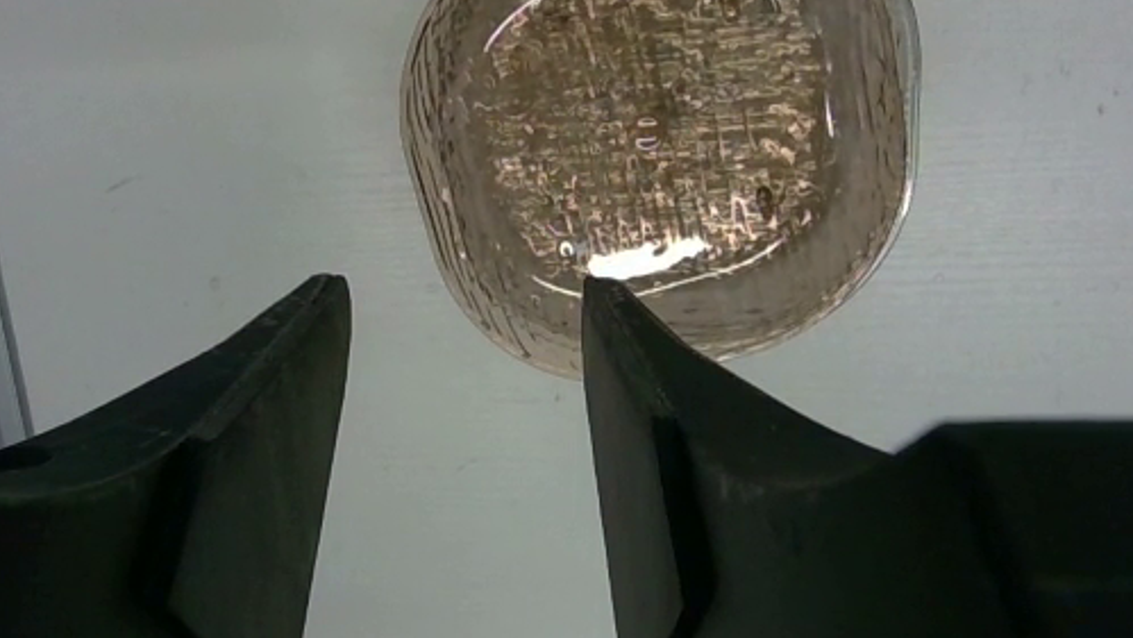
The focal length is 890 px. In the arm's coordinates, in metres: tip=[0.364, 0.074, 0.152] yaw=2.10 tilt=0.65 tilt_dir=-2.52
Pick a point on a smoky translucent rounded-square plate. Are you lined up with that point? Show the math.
Smoky translucent rounded-square plate: at (659, 91)
Going straight down, the gripper lands at: (509, 147)
Error right in the picture ≈ 0.046 m
Error up in the picture ≈ 0.018 m
Picture right, in the arm's axes = (cos(yaw), sin(yaw)) = (cos(2.10), sin(2.10)) = (-0.505, 0.863)
Picture up, in the arm's axes = (-sin(yaw), cos(yaw)) = (-0.863, -0.505)
Move = error right × picture right + error up × picture up = 0.046 × (-0.505, 0.863) + 0.018 × (-0.863, -0.505) = (-0.039, 0.031) m
New position = tip + move = (0.364, 0.074) + (-0.039, 0.031) = (0.325, 0.105) m
Distance to move = √((-0.039)² + 0.031²) = 0.050 m
Lined up (within 0.02 m)? 0.050 ≥ 0.02, so no
